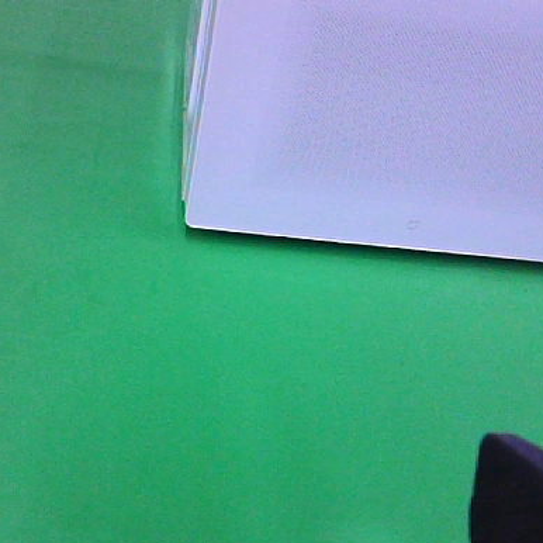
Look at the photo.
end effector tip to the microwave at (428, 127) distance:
403mm
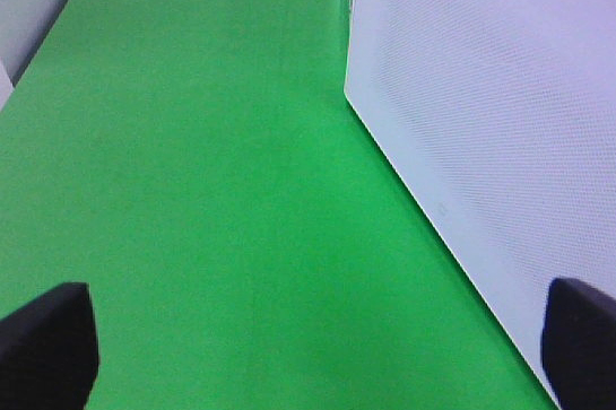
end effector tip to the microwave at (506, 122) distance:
233mm
